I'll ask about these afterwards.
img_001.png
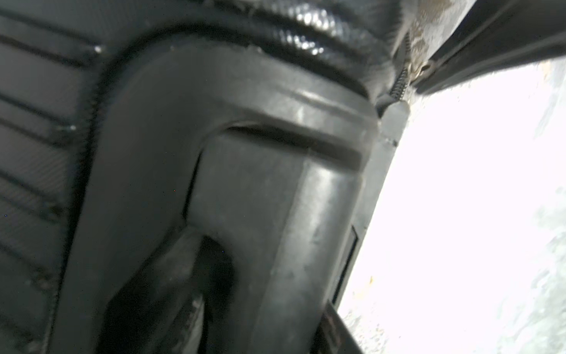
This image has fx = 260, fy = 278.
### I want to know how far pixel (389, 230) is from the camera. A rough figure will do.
Measured from the camera, pixel (389, 230) is 26 cm away.

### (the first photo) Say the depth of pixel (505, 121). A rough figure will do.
The camera depth at pixel (505, 121) is 24 cm.

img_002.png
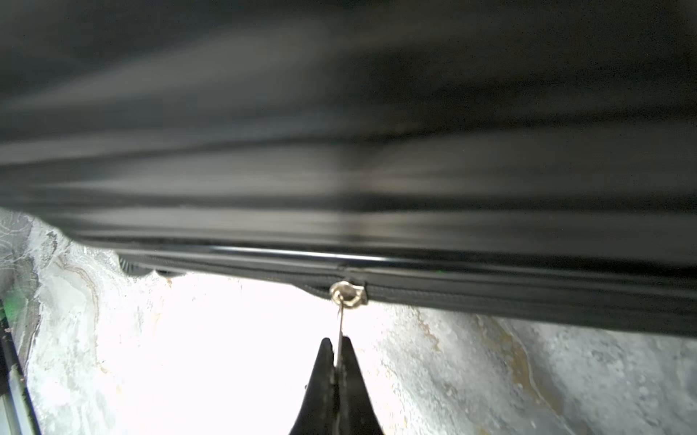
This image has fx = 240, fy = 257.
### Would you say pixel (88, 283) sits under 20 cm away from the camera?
no

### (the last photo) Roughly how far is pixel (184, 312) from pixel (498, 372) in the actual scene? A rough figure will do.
As the crow flies, pixel (184, 312) to pixel (498, 372) is 26 cm.

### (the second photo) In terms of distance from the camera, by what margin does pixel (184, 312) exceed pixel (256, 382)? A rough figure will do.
Seen from the camera, pixel (184, 312) lies further off than pixel (256, 382) by about 4 cm.

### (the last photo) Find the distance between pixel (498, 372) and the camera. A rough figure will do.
The depth of pixel (498, 372) is 15 cm.

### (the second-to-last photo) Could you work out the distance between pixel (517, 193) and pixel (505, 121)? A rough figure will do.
Going straight from pixel (517, 193) to pixel (505, 121) covers 6 cm.

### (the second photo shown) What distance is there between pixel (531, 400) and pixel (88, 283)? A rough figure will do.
distance from pixel (531, 400) to pixel (88, 283) is roughly 42 cm

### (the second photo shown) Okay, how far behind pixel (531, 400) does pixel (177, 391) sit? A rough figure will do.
Taking pixel (531, 400) as the reference, pixel (177, 391) is farther away by 6 cm.

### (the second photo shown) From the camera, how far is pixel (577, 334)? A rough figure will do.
The z-distance from the camera to pixel (577, 334) is 15 cm.

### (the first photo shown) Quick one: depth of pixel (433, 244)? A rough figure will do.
Pixel (433, 244) sits 26 cm from the camera.

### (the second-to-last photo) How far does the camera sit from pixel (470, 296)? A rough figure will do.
Seen from the camera, pixel (470, 296) lies at a depth of 26 cm.

